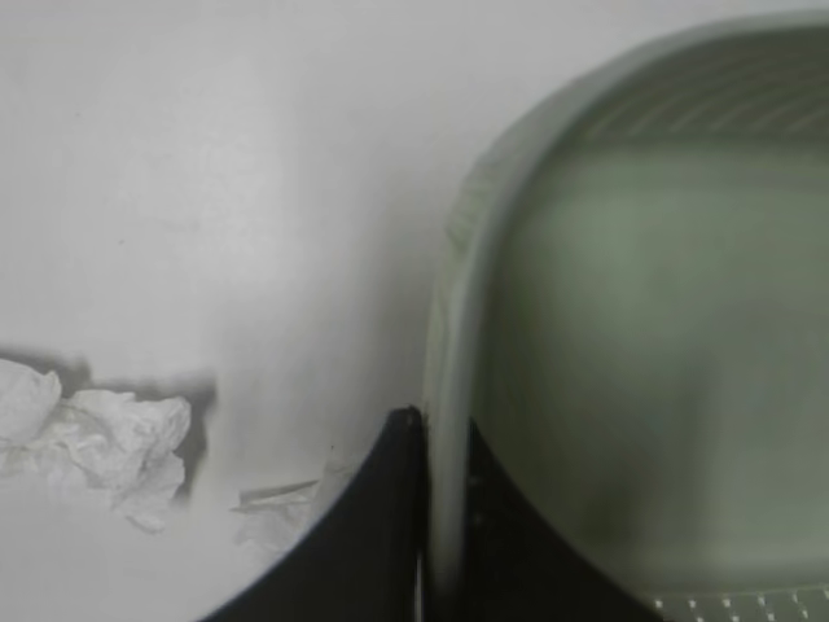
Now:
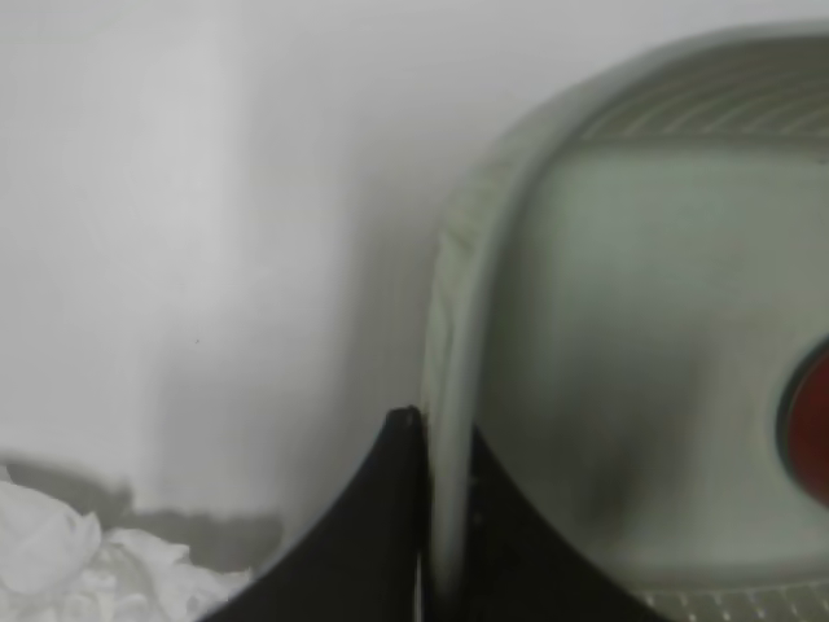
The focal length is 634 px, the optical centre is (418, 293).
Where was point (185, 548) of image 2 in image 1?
[131, 394]
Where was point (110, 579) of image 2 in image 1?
[75, 426]
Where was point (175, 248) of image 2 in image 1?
[94, 159]
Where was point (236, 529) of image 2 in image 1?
[178, 388]
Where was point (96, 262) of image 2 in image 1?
[34, 178]
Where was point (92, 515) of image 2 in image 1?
[52, 373]
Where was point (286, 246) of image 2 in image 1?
[183, 148]
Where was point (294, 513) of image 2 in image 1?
[224, 371]
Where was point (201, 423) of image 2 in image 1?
[136, 301]
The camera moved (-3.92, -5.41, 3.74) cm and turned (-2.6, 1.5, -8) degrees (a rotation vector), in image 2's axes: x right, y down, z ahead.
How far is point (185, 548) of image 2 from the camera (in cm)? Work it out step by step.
In image 1: (131, 394)
Lens distortion: small
Corrected for the turn = (131, 394) rotated by (2.6, -1.5, 8) degrees = (103, 324)
Shift in y = 324 − 548 = -224 px
Pixels from centre = 324 − 293 = 31 px
Depth = (focal length × move down − pixels from centre × move ahead) ÷ shift = (634 × (-5.41) − 31 × 3.74) ÷ (-224) = (-3429.94 − 115.94) ÷ (-224) = -3545.88 ÷ (-224) = 15.8 cm
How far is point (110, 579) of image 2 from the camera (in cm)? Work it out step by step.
In image 1: (75, 426)
Lens distortion: small
Corrected for the turn = (75, 426) rotated by (2.6, -1.5, 8) degrees = (42, 348)
Shift in y = 348 − 579 = -231 px
Pixels from centre = 348 − 293 = 55 px
Depth = (focal length × move down − pixels from centre × move ahead) ÷ shift = (634 × (-5.41) − 55 × 3.74) ÷ (-231) = (-3429.94 − 205.7) ÷ (-231) = -3635.64 ÷ (-231) = 15.7 cm
